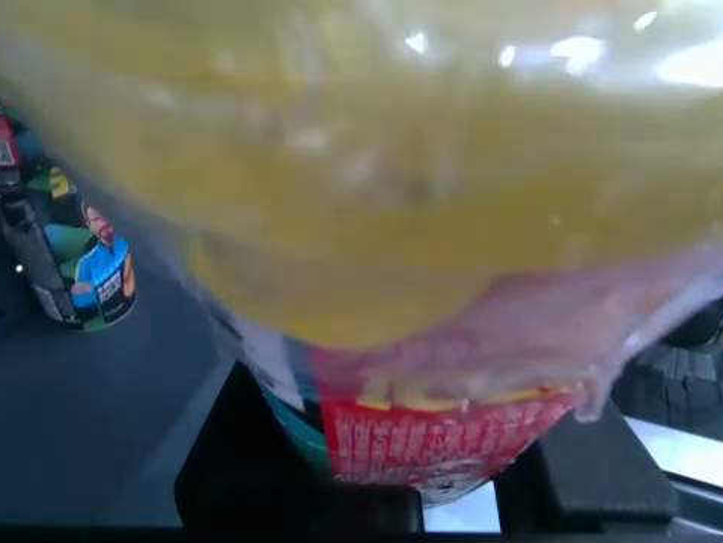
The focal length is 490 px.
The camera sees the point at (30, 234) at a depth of three hundred three millimetres.
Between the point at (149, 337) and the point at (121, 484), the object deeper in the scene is the point at (149, 337).
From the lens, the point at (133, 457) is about two hundred ninety-seven millimetres away.
